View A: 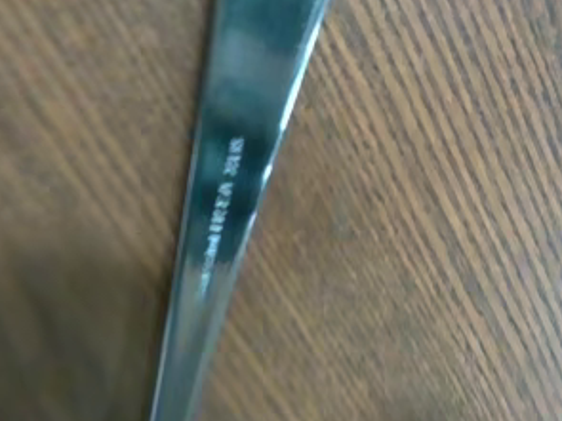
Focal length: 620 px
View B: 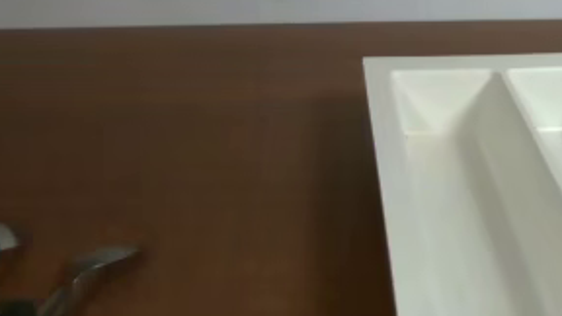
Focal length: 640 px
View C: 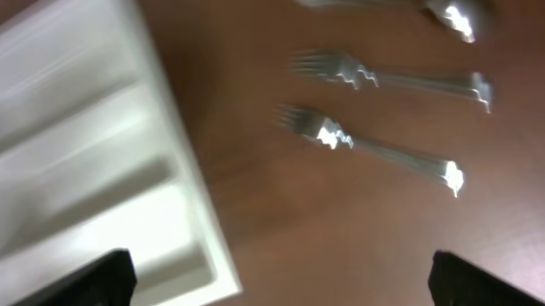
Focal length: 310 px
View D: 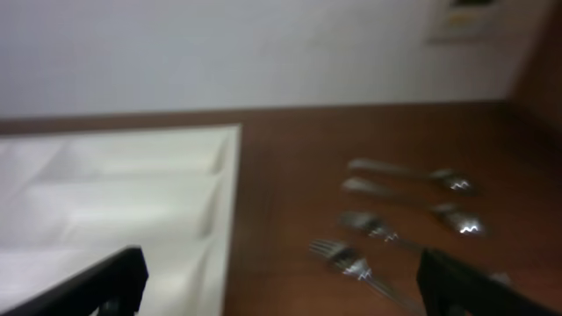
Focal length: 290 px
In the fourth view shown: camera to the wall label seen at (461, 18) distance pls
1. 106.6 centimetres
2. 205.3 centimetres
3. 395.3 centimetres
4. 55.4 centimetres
4. 55.4 centimetres
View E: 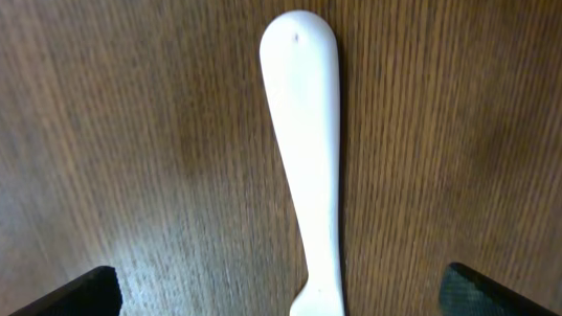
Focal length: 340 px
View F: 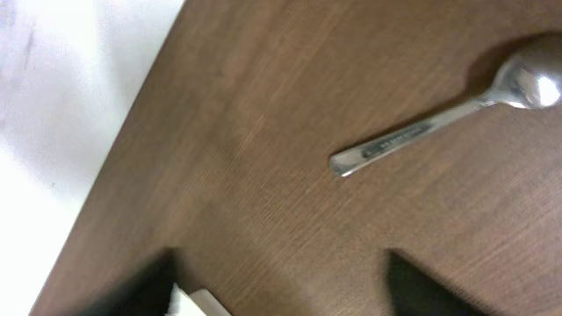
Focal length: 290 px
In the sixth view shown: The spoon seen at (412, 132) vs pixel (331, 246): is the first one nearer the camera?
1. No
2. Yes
2. Yes
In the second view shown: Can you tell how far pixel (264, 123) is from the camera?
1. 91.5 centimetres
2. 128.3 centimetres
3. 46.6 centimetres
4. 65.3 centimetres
3. 46.6 centimetres
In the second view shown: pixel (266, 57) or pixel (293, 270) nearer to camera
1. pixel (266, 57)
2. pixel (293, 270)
2. pixel (293, 270)
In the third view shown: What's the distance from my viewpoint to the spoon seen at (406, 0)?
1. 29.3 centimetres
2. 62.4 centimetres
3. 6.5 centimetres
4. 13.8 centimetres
1. 29.3 centimetres
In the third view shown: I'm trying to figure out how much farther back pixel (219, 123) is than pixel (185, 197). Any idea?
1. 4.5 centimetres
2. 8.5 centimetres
1. 4.5 centimetres
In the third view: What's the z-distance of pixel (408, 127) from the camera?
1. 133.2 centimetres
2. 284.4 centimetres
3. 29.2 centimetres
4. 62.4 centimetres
3. 29.2 centimetres
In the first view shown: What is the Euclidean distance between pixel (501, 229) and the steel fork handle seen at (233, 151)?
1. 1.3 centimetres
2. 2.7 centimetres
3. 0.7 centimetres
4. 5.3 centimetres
4. 5.3 centimetres
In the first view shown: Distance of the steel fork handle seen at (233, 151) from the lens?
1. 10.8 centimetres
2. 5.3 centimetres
1. 10.8 centimetres
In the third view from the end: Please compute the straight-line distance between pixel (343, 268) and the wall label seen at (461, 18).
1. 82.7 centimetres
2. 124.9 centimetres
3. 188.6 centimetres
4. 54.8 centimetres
4. 54.8 centimetres
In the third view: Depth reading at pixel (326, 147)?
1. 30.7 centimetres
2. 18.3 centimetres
1. 30.7 centimetres
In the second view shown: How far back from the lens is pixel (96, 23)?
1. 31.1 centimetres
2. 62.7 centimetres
2. 62.7 centimetres
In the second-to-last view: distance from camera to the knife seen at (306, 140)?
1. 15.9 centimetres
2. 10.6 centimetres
2. 10.6 centimetres
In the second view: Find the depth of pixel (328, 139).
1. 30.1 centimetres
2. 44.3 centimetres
2. 44.3 centimetres
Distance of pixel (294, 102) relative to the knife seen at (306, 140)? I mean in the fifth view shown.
1.3 centimetres.
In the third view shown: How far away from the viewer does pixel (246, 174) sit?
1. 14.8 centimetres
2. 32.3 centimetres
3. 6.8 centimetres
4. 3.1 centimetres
2. 32.3 centimetres
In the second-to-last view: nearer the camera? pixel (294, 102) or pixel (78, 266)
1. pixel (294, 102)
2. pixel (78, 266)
1. pixel (294, 102)
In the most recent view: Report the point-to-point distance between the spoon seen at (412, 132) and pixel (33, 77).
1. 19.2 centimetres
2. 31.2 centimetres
2. 31.2 centimetres
